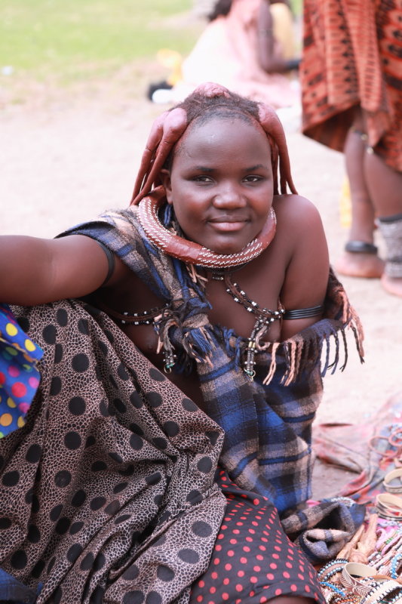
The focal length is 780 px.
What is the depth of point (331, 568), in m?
2.193
